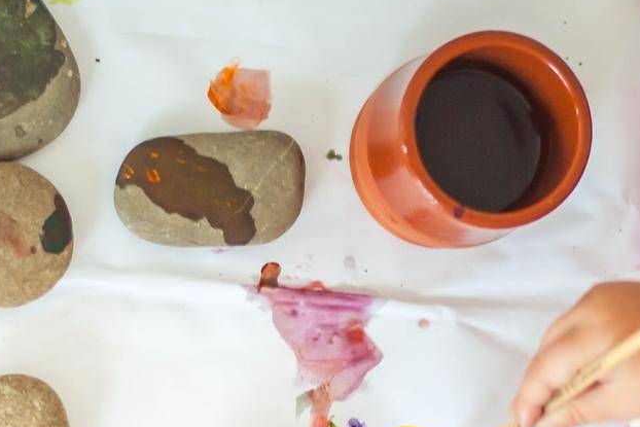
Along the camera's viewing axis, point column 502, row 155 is 677 mm out.
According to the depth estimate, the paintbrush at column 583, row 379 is 585 mm from the camera.
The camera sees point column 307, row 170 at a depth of 696 mm.
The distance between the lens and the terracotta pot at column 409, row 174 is 651 mm.
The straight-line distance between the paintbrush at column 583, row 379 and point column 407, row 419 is 125 mm.
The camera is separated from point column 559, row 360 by 607 mm.
